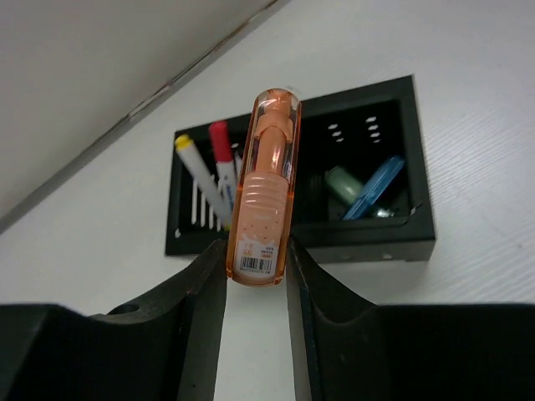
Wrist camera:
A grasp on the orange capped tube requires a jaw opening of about 24 mm.
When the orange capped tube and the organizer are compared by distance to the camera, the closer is the orange capped tube.
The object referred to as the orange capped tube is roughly 85 mm long.
